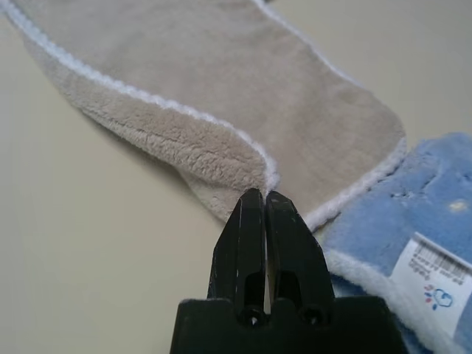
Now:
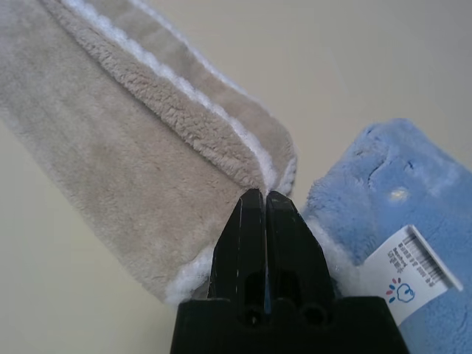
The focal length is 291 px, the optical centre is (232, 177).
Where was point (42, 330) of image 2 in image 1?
[101, 316]
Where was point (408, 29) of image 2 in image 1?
[457, 55]
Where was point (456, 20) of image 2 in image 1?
out of view
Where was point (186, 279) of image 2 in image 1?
hidden
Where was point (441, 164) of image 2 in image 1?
out of view
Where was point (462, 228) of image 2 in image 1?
out of view
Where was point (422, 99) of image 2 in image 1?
out of view
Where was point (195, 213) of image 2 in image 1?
hidden
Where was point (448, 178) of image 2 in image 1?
out of view
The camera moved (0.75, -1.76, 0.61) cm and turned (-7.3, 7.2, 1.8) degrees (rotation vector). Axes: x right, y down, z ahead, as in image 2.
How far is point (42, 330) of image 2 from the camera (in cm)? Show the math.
Match in image 1: (101, 316)
Lens distortion: small
Corrected for the turn = (101, 316) rotated by (7.3, -7.2, -1.8) degrees = (67, 285)
Disparity in y = 285 - 330 = -45 px
Pixels from centre = 285 - 177 = 108 px
Depth = (focal length * move down - pixels from centre * move ahead) / disparity = (291 * (-1.76) - 108 * 0.61) / (-45) = (-512.16 - 65.88) / (-45) = -578.04 / (-45) = 12.8 cm
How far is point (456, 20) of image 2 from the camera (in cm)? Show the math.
Match in image 1: out of view, so can't triangulate
Depth by eye: about 36.6 cm
